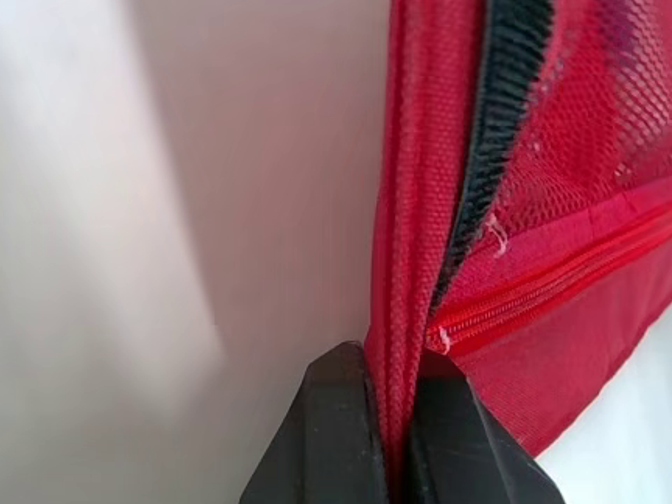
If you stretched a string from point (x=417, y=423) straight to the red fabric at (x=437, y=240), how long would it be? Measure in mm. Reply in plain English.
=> In the real scene, point (x=417, y=423) and the red fabric at (x=437, y=240) are separated by 23 millimetres, point to point.
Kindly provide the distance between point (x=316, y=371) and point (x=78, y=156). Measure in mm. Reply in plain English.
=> The real-world distance between point (x=316, y=371) and point (x=78, y=156) is approximately 40 millimetres.
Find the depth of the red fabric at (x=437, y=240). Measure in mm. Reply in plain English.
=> In this image, the depth of the red fabric at (x=437, y=240) is roughly 76 millimetres.
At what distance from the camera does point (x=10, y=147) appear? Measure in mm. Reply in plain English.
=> Looking through the camera, point (x=10, y=147) is about 70 millimetres away.
